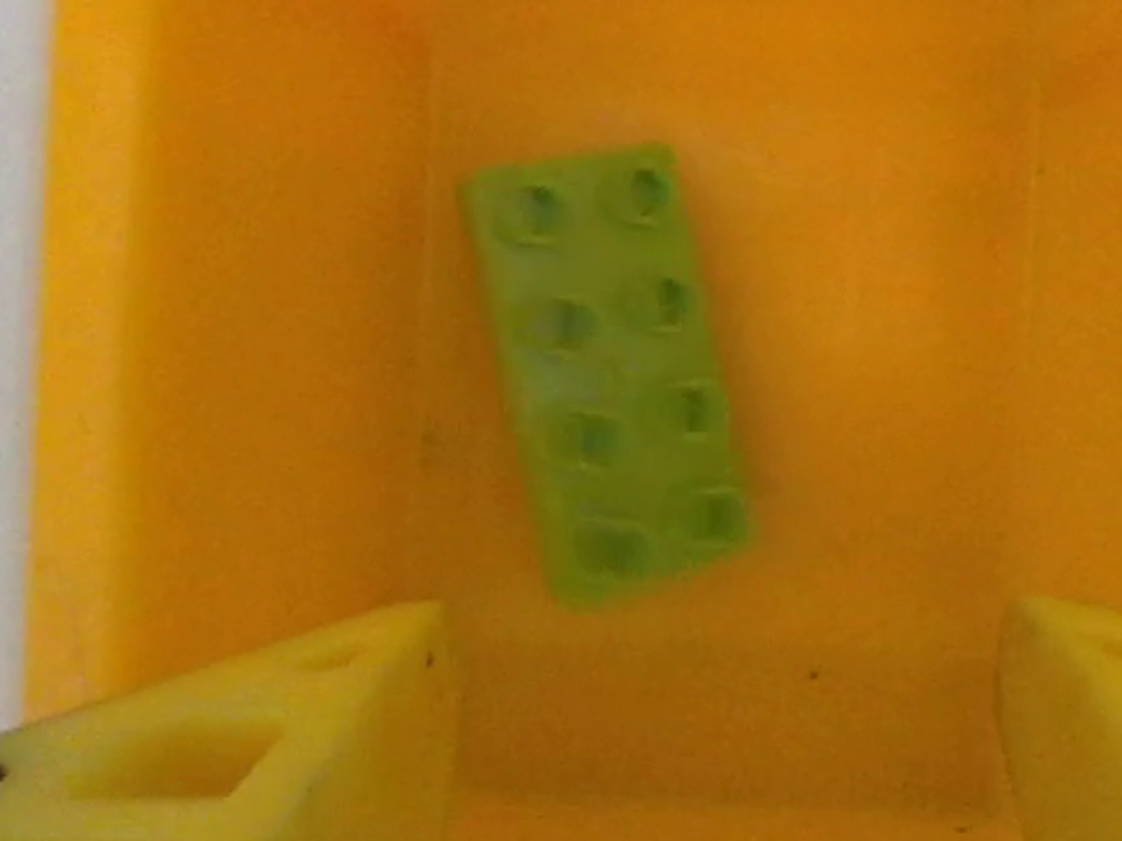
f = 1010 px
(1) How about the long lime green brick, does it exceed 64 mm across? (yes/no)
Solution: no
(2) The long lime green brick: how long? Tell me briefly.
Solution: The actual length of the long lime green brick is close to 62 mm.
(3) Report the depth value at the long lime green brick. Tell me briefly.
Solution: The range from the camera to the long lime green brick is 147 mm.
